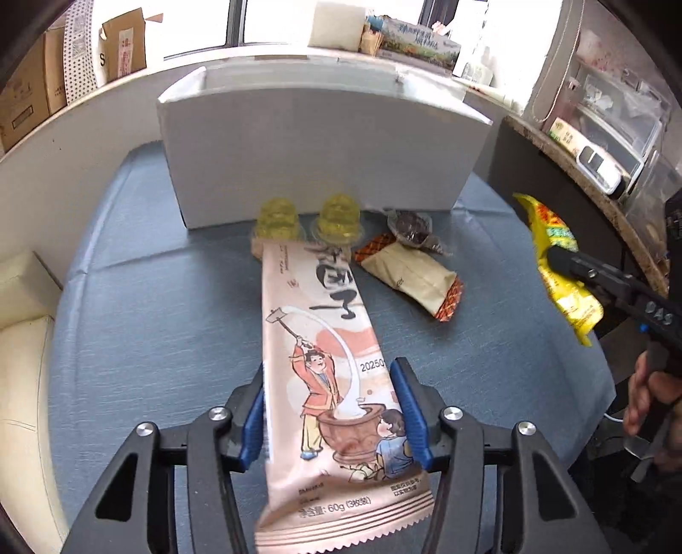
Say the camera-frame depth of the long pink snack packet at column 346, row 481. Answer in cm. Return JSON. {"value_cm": 7.2}
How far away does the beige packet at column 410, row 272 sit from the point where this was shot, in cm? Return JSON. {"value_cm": 18.7}
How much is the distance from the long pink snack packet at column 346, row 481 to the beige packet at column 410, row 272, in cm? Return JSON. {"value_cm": 14.8}
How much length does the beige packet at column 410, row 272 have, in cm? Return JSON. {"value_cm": 8.5}
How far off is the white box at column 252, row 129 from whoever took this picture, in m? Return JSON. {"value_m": 0.149}
